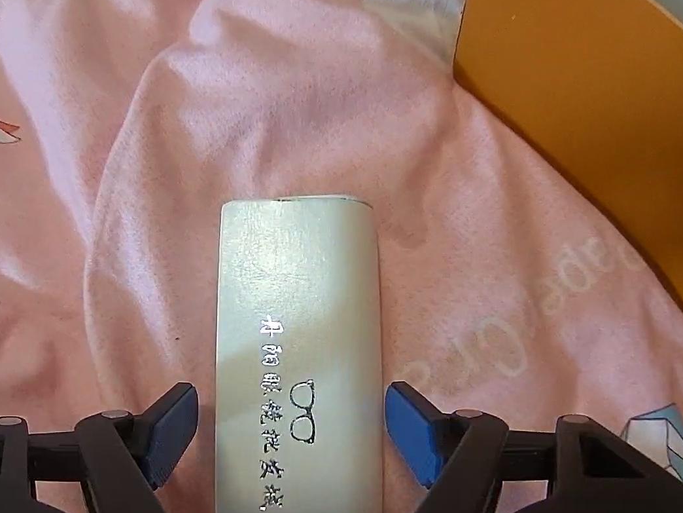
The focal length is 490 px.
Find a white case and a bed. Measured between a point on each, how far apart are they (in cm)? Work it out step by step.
White case: pixel (297, 337), depth ≈ 16.3 cm
Bed: pixel (41, 114), depth ≈ 22.8 cm
Difference across the image ≈ 17.4 cm
Depth difference = 22.8 - 16.3 = 6.5 cm
Straight-line distance = √(difference across the image² + depth difference²) = √(17.4² + 6.5²) = 18.6 cm
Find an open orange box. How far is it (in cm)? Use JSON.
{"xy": [617, 114], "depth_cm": 15.8}
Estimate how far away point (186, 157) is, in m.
0.199
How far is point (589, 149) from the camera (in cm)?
18.6
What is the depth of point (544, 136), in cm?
20.7
